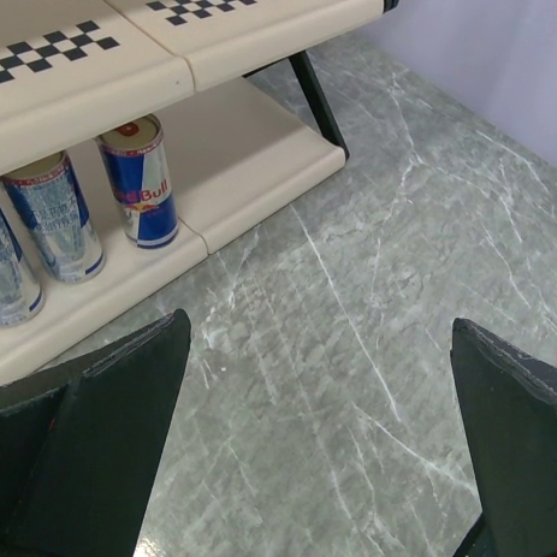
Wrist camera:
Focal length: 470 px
How far apart are the jaw tips and the checkered strip seen at x=39, y=54? Use m.
Roughly 0.300 metres.
